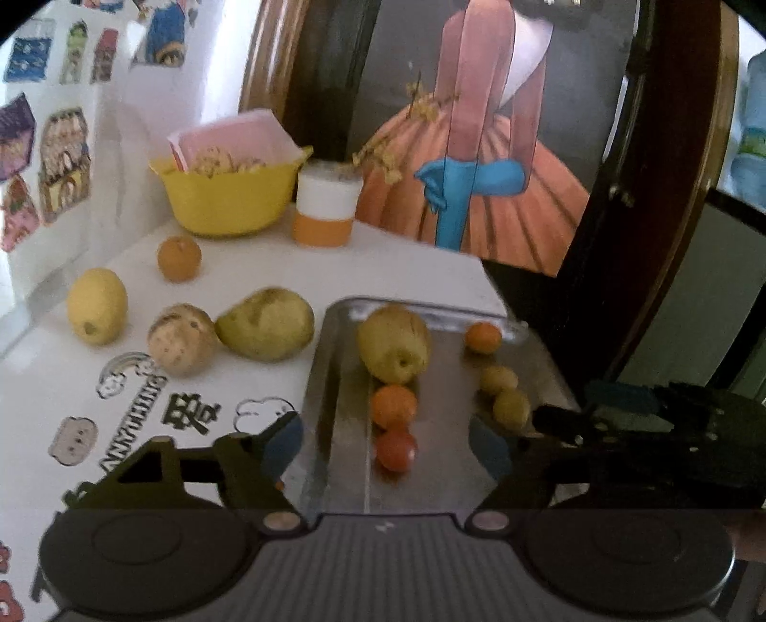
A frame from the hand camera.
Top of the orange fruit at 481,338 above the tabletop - 30 millimeters.
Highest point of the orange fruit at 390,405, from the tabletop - 25 millimeters.
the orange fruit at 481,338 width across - 32 millimeters.
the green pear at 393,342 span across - 51 millimeters.
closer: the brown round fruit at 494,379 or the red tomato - The red tomato.
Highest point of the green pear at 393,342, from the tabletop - 50 millimeters.
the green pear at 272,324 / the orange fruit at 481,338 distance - 175 millimeters.
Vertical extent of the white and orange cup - 100 millimeters.
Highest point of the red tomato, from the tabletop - 19 millimeters.
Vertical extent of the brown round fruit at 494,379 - 28 millimeters.
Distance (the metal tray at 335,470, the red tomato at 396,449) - 37 millimeters.
